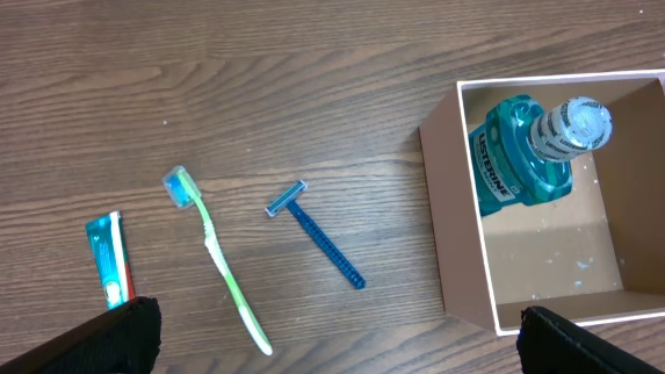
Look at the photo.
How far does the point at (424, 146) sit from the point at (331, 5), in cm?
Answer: ~18 cm
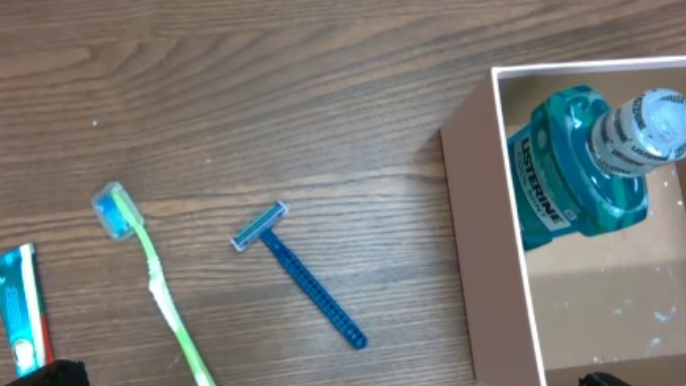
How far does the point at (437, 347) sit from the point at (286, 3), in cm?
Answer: ~28 cm
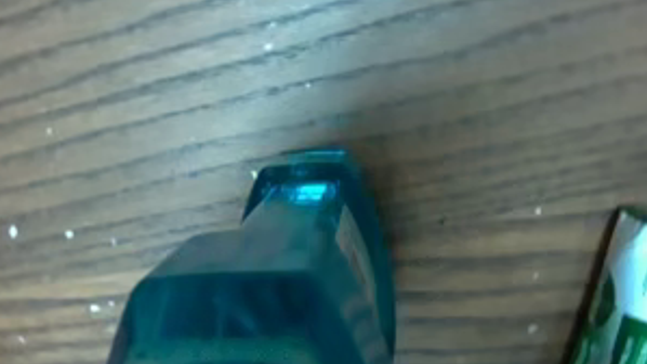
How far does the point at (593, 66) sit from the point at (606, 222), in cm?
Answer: ~4 cm
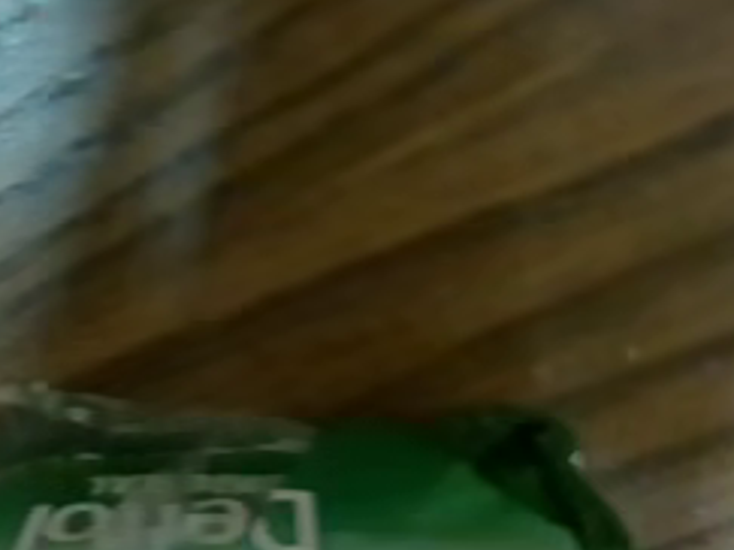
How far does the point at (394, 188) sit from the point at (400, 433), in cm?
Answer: ~2 cm
